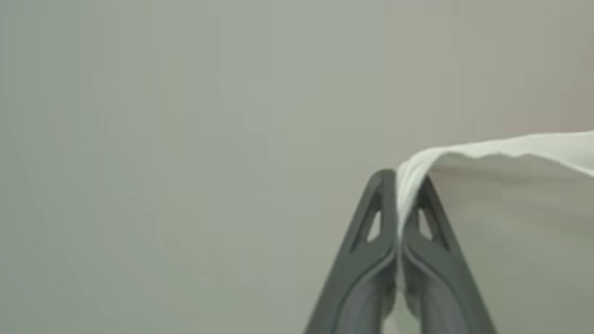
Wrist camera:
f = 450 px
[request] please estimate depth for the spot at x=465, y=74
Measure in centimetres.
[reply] 25.8 cm
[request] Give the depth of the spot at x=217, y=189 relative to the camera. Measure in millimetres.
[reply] 326 mm
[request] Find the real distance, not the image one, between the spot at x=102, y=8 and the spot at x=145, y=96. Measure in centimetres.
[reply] 6.7 cm
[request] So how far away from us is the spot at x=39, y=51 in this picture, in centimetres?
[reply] 34.3 cm
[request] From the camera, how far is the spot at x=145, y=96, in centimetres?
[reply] 32.8 cm
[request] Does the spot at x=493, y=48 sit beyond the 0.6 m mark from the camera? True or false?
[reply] False
